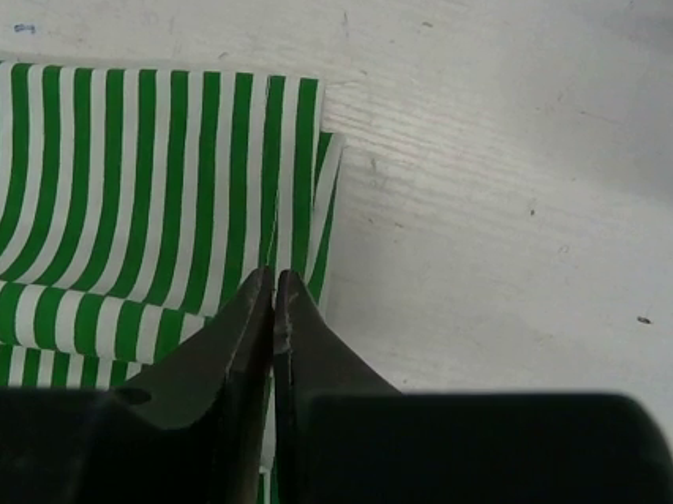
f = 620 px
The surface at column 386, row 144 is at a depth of 19.9cm.
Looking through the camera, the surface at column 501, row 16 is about 19.5cm away.
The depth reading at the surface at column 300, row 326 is 10.4cm.
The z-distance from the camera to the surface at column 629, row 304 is 20.7cm.
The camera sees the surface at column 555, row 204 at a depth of 20.3cm.
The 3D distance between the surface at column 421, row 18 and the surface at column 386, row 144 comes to 4.2cm.
